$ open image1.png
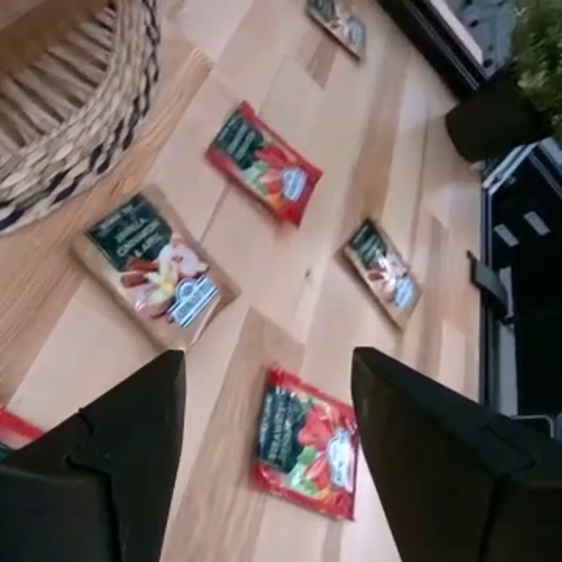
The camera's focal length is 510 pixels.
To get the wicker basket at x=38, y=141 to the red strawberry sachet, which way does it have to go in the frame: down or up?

down

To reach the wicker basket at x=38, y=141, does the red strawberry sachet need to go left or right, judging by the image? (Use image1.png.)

left

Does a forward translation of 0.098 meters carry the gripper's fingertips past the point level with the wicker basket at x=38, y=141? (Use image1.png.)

Nope.

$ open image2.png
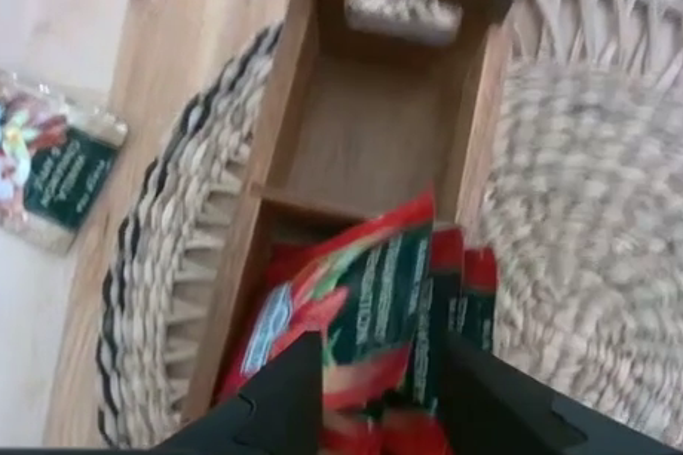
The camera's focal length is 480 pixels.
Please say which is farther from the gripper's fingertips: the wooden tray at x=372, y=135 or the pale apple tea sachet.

pale apple tea sachet

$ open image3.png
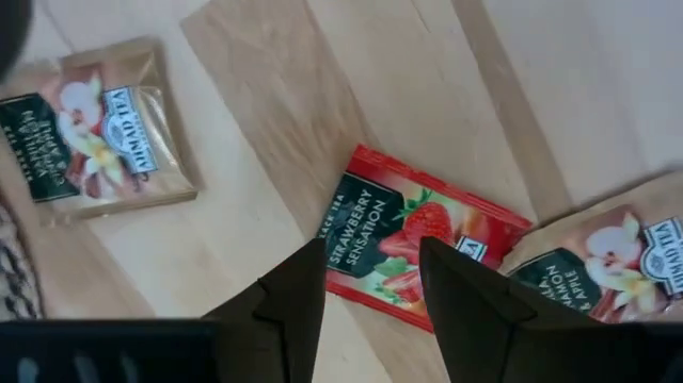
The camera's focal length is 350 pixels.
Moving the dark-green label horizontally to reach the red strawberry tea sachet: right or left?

right

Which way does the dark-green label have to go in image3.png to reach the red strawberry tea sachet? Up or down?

down

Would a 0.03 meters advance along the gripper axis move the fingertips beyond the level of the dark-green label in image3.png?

Nope.

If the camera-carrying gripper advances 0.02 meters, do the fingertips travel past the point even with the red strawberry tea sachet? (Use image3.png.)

Nope.

